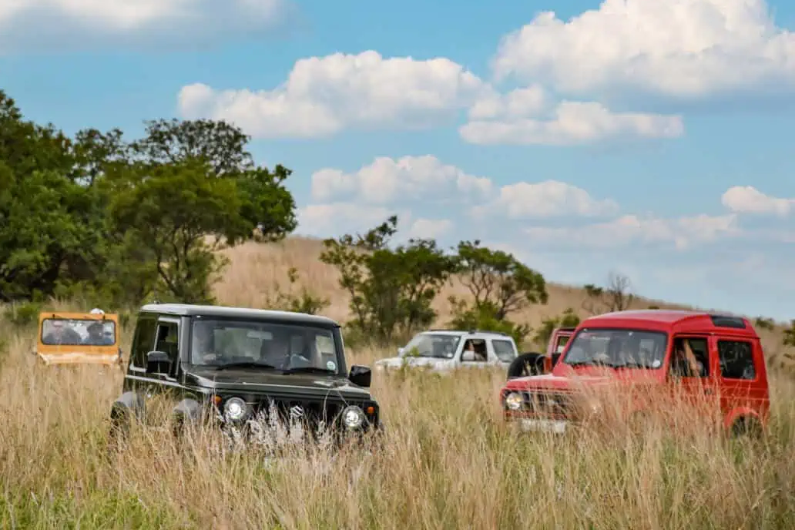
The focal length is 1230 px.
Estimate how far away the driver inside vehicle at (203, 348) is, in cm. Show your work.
Opposite edges: (204, 328), (203, 365)
True size ≈ 32.7 cm
Size in the image = √((204 - 203)² + (365 - 328)²) = 37 px
Depth = focal length × true size / size in the image = 1230 × 32.7 / 37 = 1087.1 cm
